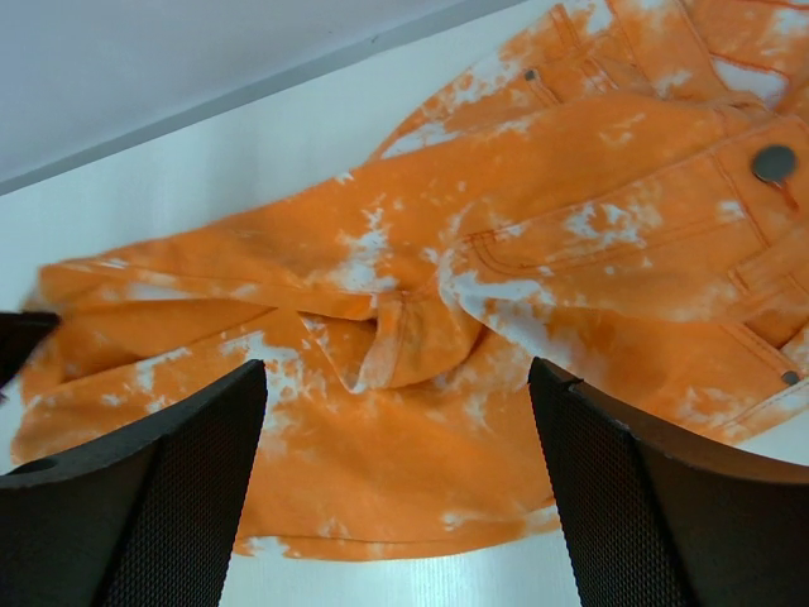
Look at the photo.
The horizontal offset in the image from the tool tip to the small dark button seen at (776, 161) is 0.204 meters right.
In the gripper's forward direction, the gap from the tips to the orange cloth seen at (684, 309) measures 0.089 meters.
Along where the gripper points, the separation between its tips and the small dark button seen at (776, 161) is 0.146 meters.
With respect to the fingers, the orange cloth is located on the right.
